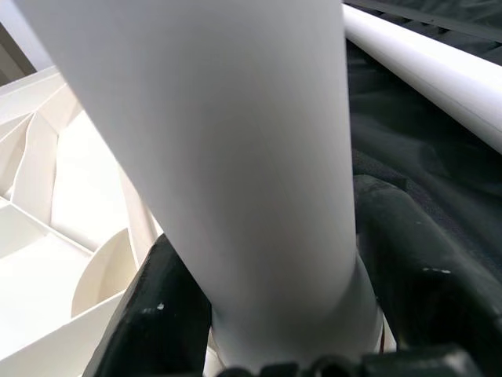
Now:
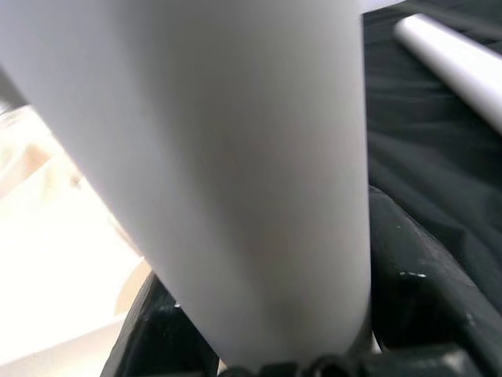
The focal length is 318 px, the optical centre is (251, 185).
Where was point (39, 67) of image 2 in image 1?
out of view
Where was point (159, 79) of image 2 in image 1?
out of view
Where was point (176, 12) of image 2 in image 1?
out of view
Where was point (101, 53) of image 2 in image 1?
out of view
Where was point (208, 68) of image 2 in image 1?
out of view
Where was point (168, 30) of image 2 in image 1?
out of view
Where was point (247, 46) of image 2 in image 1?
out of view
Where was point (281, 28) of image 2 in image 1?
out of view
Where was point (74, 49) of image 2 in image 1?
out of view
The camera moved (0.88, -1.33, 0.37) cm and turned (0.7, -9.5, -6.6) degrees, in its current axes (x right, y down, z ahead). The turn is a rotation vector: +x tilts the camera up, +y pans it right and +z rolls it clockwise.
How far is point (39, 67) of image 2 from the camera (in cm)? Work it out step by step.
Match in image 1: out of view, so can't triangulate
Depth ≈ 4.3 cm
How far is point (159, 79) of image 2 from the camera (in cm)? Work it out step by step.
Match in image 1: out of view, so can't triangulate
Depth ≈ 4.2 cm
